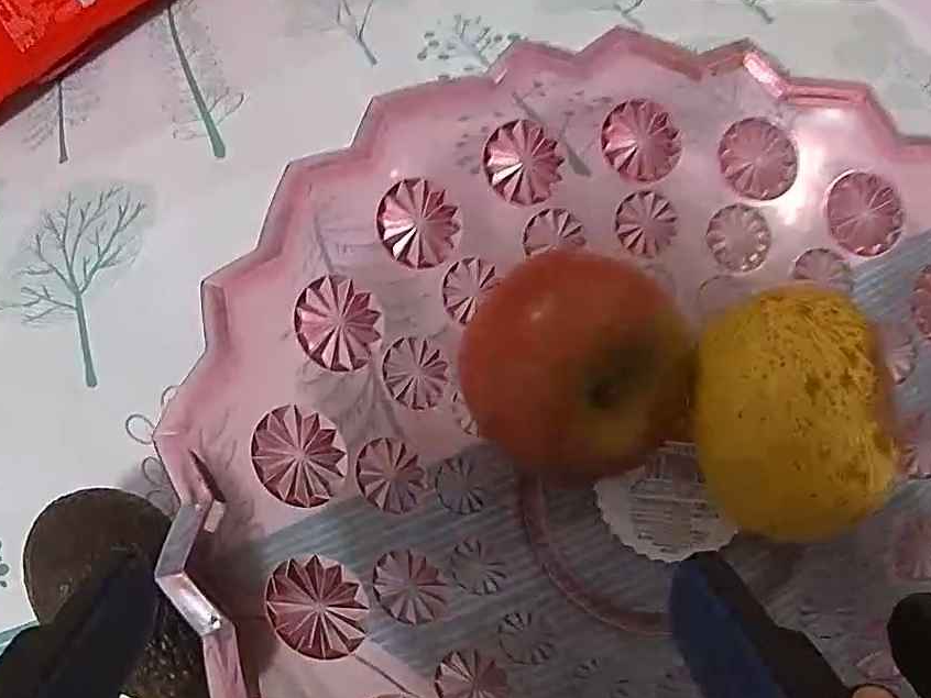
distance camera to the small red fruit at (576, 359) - 171 mm
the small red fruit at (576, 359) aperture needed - 64 mm
